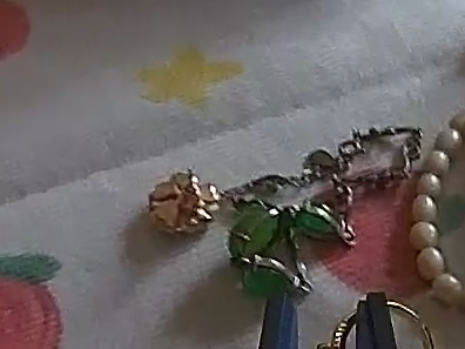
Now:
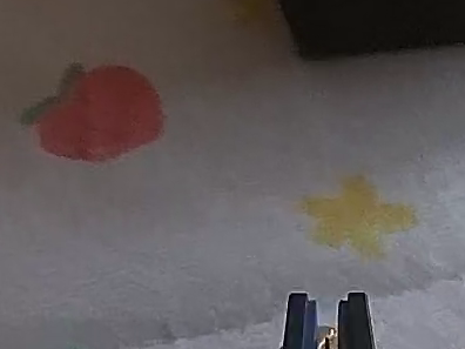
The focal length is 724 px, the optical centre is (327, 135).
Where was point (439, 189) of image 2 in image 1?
[267, 47]
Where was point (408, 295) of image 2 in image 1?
[231, 134]
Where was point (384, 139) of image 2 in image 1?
[219, 15]
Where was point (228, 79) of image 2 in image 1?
out of view
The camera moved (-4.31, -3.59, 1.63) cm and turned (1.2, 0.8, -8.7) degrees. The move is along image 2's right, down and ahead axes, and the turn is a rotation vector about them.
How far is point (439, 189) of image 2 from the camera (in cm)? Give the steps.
Match in image 1: (267, 47)
Lens distortion: small
Corrected for the turn = (267, 47) rotated by (-1.2, -0.8, 8.7) degrees = (270, 53)
Parallax in x = 270 - 439 = -169 px
Pixels from centre = 270 - 327 = -57 px
Depth = (focal length * move right - pixels from centre * move ahead) / parallax = (724 * (-4.31) - (-57) * 1.63) / (-169) = (-3120.44 - (-92.91)) / (-169) = -3027.53 / (-169) = 17.9 cm
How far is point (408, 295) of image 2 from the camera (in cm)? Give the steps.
Match in image 1: (231, 134)
Lens distortion: small
Corrected for the turn = (231, 134) rotated by (-1.2, -0.8, 8.7) degrees = (221, 134)
Parallax in x = 221 - 408 = -187 px
Pixels from centre = 221 - 327 = -106 px
Depth = (focal length * move right - pixels from centre * move ahead) / parallax = (724 * (-4.31) - (-106) * 1.63) / (-187) = (-3120.44 - (-172.78)) / (-187) = -2947.66 / (-187) = 15.8 cm
